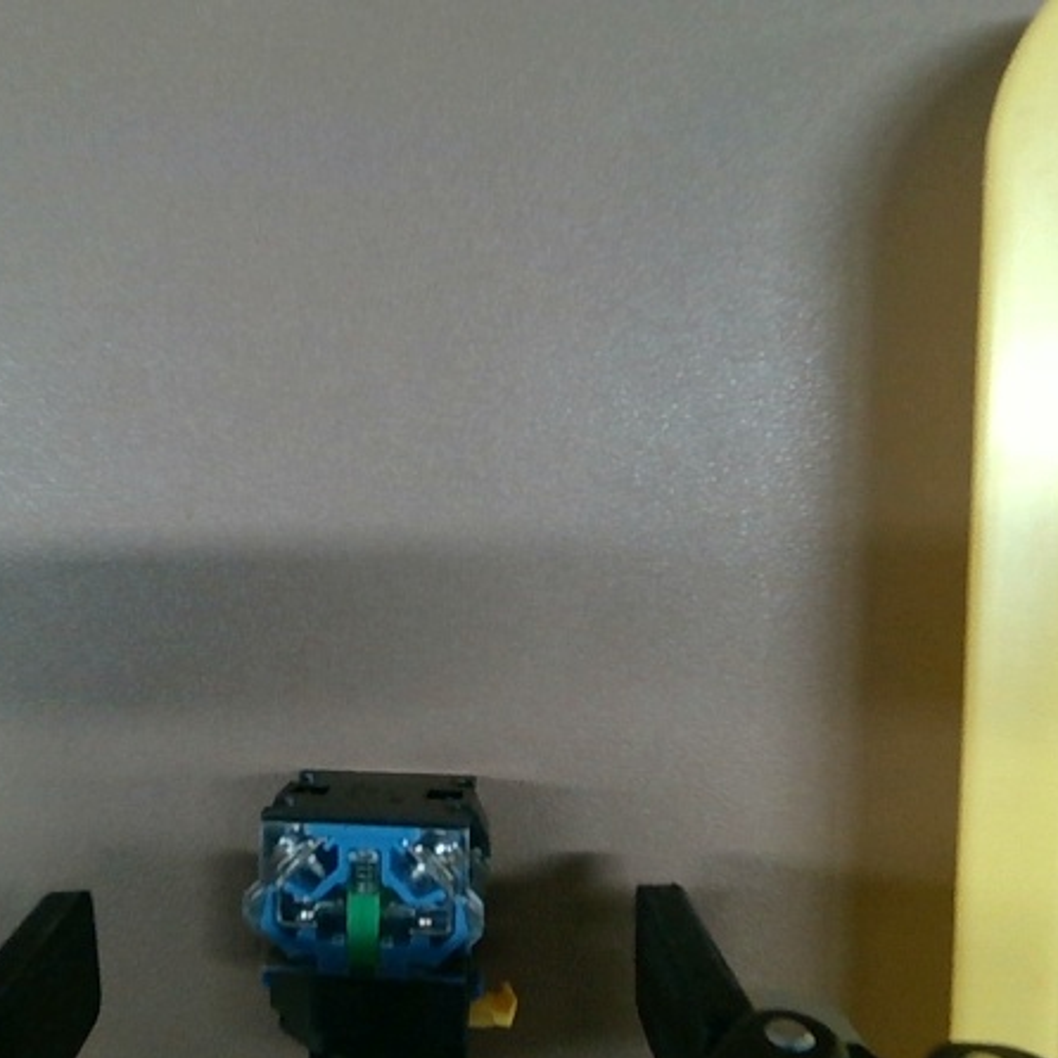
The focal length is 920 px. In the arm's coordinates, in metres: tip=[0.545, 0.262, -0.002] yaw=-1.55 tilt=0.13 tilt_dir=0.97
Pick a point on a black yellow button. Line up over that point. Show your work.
Black yellow button: pixel (368, 902)
Where the gripper would land: (367, 907)
Gap right in the picture: about 0.005 m
Gap up in the picture: about 0.012 m
Picture right, in the arm's axes = (cos(yaw), sin(yaw)) = (cos(-1.55), sin(-1.55)) = (0.021, -1.000)
Picture up, in the arm's axes = (-sin(yaw), cos(yaw)) = (1.000, 0.021)
Move = gap right * picture right + gap up * picture up = 0.005 * (0.021, -1.000) + 0.012 * (1.000, 0.021) = (0.012, -0.005) m
Target = tip + move = (0.545, 0.262) + (0.012, -0.005) = (0.557, 0.257) m
Length of the move = sqrt(0.012^2 + (-0.005)^2) = 0.013 m
Lined up already (within 0.02 m)? 0.013 < 0.02, so yes
